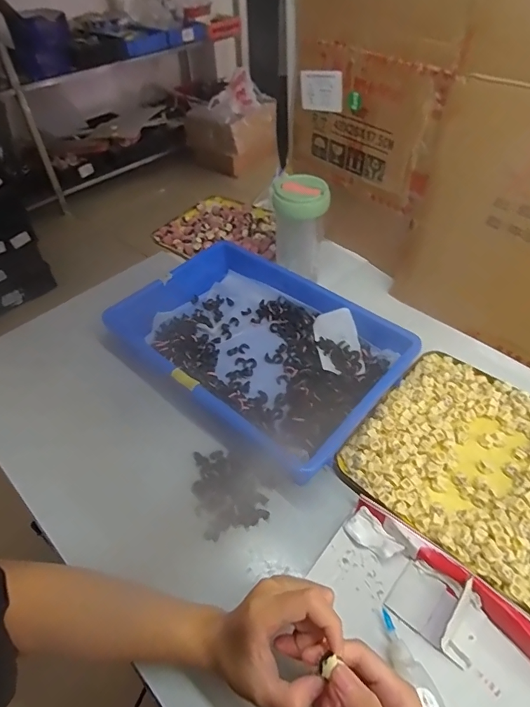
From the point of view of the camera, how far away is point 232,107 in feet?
8.441

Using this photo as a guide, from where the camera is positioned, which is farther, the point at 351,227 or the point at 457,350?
the point at 351,227

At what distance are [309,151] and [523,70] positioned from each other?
321 mm

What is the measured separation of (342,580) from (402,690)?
122 mm

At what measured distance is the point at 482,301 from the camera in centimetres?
60.4

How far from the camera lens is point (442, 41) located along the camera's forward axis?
18.30 inches

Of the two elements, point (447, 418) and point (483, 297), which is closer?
point (447, 418)

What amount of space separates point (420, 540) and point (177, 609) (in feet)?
0.764

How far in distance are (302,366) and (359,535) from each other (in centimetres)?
23.1

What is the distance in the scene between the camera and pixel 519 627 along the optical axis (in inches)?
14.14

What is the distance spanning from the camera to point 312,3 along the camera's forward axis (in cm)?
56.1

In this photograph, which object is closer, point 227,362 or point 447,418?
point 447,418

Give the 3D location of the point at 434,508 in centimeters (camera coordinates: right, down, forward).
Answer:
(17.8, 16.2, 44.6)

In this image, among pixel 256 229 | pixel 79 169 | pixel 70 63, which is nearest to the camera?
pixel 256 229

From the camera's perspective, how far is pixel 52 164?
2.237 metres

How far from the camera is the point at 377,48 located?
0.529 meters

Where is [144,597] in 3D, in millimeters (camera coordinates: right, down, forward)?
(-102, 206, 359)

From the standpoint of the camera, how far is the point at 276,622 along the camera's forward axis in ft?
0.999

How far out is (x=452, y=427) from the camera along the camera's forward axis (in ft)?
1.684

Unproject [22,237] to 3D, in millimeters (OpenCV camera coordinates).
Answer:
(-985, -471, 1727)

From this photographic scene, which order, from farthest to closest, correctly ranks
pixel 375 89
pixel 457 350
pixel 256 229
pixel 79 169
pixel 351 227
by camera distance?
pixel 79 169, pixel 351 227, pixel 256 229, pixel 457 350, pixel 375 89

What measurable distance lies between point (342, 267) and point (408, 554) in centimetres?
47.4
